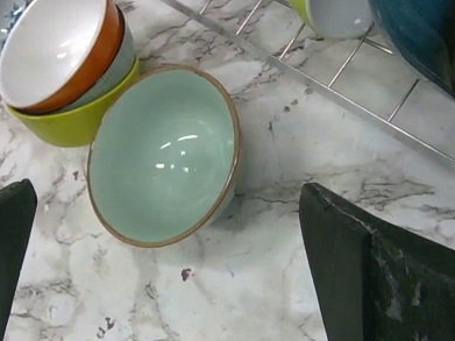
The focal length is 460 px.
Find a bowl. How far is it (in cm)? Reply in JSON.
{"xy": [163, 160], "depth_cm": 35.2}
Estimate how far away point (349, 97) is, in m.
0.297
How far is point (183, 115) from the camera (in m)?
0.334
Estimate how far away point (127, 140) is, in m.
0.337
